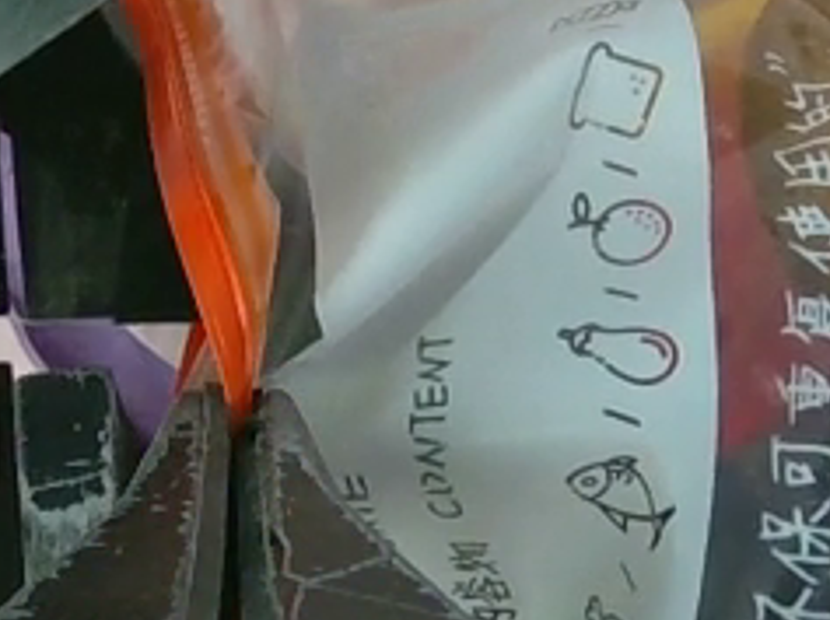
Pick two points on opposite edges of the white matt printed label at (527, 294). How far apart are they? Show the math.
Physical span ≈ 4.4 cm
Endpoints: (316, 294), (712, 294)
Span in pixels = 712 - 316 = 396 px
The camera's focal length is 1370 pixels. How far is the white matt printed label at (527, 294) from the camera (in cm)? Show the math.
Distance from the camera = focal length · physical span / span in pixels = 1370 · 4.4 / 396 = 15.2 cm
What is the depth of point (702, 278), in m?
0.153
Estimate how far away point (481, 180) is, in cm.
15.8
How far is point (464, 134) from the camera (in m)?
0.159
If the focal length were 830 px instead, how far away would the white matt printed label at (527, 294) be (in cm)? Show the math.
Distance from the camera = focal length · physical span / span in pixels = 830 · 4.4 / 396 = 9.2 cm
